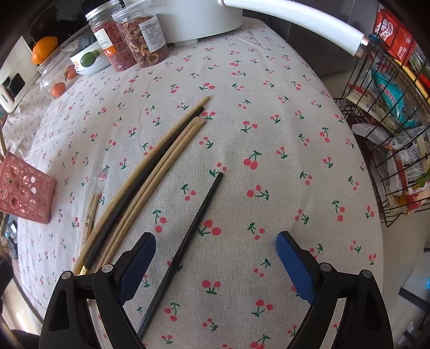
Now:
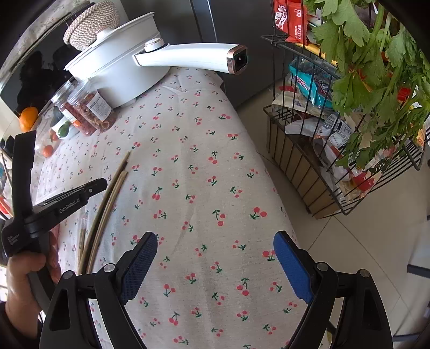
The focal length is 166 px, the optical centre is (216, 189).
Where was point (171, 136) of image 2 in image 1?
[264, 90]
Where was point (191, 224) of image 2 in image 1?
[306, 213]
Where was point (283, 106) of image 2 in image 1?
[357, 105]
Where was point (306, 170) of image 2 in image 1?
hidden
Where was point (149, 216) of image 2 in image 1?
[239, 192]
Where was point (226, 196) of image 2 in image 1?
[344, 185]
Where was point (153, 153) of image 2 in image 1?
[238, 102]
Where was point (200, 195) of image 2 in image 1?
[317, 176]
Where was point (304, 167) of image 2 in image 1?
hidden
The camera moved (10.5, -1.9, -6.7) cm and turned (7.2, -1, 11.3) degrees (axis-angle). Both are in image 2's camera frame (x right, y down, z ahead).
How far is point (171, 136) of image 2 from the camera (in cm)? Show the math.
Match in image 1: (264, 90)
Lens distortion: too large to triangulate
Estimated depth ~ 23.7 cm
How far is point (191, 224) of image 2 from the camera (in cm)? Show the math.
Match in image 1: (306, 213)
Lens distortion: too large to triangulate
Estimated depth ~ 17.9 cm
